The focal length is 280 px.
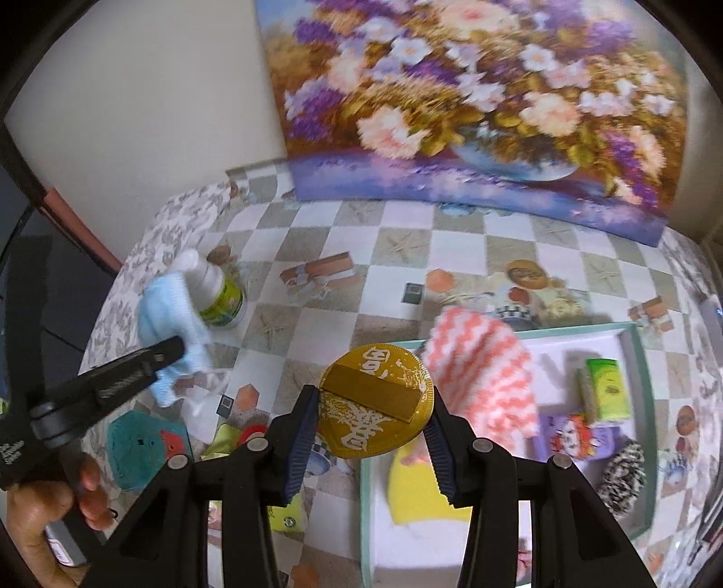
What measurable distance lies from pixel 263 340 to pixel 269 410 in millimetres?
82

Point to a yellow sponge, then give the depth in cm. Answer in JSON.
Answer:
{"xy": [420, 491], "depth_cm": 17.9}

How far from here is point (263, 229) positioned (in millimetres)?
392

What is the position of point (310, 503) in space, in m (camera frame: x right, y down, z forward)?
(-0.052, 0.174, 0.217)

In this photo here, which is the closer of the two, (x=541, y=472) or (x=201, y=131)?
(x=541, y=472)

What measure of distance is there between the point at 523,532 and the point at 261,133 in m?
0.683

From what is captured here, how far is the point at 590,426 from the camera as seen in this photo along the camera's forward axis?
0.172 meters

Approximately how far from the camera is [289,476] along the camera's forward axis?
0.228 ft

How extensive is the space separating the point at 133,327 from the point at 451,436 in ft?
1.742

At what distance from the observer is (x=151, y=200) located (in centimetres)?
60.4

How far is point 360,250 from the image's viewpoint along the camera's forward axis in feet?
1.090

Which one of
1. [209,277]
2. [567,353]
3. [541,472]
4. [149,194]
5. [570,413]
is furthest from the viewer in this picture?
[149,194]

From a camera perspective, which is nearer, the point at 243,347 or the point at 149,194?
the point at 243,347

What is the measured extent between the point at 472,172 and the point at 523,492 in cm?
34.5

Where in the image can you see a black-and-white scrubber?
[626, 475]

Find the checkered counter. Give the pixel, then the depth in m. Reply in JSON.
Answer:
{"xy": [389, 276], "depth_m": 0.308}

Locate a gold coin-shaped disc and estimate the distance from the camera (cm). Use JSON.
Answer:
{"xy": [377, 403], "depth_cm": 10.4}

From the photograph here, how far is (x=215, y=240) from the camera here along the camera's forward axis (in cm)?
40.9

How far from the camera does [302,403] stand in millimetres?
102

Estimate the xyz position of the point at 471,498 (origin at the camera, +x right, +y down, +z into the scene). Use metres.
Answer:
(0.030, 0.052, 0.063)

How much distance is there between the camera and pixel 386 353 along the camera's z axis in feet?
0.391
